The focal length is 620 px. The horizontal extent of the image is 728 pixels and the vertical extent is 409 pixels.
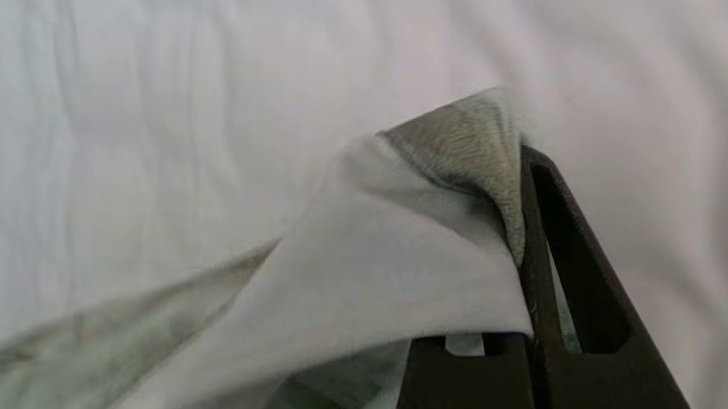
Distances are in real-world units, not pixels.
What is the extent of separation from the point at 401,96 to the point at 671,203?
90mm

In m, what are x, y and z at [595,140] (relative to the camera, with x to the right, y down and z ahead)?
(0.066, -0.018, 0.169)

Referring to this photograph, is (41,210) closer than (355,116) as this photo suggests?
No

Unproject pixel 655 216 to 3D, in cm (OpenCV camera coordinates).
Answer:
(8.1, 0.3, 16.2)

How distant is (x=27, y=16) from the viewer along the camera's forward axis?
0.305m

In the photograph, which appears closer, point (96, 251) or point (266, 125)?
point (266, 125)

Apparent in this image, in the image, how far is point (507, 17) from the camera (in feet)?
0.571

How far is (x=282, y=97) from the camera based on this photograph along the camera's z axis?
231 millimetres

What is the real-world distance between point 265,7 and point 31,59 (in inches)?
5.67

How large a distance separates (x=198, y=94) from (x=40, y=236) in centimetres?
13.7

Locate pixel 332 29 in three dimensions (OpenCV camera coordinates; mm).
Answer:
(-10, -59, 211)

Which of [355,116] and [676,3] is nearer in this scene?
[676,3]

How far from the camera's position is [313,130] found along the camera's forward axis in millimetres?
227

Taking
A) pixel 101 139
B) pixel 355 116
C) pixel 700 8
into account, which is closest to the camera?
pixel 700 8

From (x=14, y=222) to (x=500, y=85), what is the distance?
27.3cm

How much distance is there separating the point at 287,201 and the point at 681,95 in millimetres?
150

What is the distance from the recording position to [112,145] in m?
0.295

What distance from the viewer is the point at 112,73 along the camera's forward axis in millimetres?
284

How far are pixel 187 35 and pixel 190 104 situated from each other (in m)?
0.027

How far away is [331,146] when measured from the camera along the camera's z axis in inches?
8.89

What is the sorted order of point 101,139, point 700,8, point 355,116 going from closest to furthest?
1. point 700,8
2. point 355,116
3. point 101,139

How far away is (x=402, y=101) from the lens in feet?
0.660

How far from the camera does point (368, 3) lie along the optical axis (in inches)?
7.89
